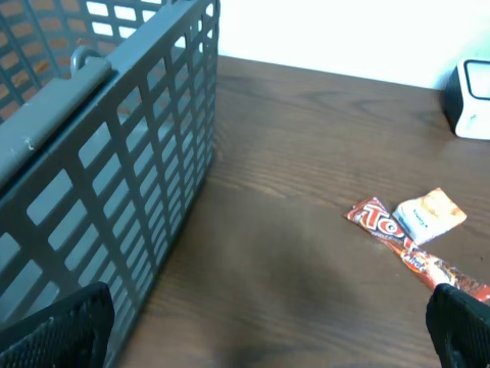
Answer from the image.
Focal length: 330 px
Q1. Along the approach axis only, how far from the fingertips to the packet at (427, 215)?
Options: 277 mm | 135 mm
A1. 277 mm

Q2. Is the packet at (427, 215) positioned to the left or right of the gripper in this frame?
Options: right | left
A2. right

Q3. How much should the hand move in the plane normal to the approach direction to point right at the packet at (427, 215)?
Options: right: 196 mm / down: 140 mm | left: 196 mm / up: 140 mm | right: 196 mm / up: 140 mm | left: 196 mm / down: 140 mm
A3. right: 196 mm / down: 140 mm

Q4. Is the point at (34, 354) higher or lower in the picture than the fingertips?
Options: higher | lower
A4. lower

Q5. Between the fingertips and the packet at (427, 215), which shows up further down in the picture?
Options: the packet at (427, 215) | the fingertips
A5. the fingertips

